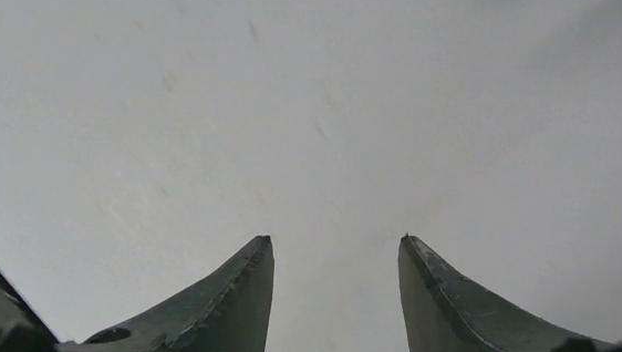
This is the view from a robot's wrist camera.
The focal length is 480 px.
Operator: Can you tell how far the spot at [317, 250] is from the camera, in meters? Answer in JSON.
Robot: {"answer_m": 0.256}
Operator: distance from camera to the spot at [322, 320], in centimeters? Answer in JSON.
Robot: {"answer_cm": 26.9}
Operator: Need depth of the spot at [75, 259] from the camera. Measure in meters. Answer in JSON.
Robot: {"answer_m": 0.303}
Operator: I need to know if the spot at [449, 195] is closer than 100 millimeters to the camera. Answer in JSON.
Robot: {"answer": false}
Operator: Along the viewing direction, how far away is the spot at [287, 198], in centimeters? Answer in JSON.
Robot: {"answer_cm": 25.1}
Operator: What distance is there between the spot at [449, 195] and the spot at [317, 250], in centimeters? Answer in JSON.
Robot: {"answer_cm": 7.6}
